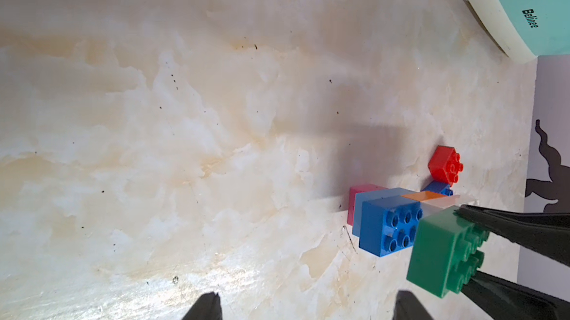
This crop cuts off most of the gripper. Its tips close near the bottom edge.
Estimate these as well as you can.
Where is the blue brick seen at (x=391, y=216) left-right relative to the gripper fingers, and how far? Tell me briefly.
6.1cm right or so.
Along the approach direction, how far must the gripper still advance to reach the blue brick seen at (x=391, y=216)? Tell me briefly.
Still 11.0cm.
